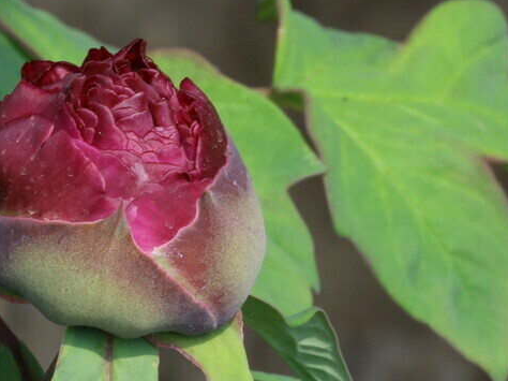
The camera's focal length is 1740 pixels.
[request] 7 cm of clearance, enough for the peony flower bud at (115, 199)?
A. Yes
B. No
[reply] A. Yes
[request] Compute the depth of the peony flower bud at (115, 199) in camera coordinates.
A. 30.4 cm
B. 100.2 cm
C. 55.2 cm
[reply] A. 30.4 cm
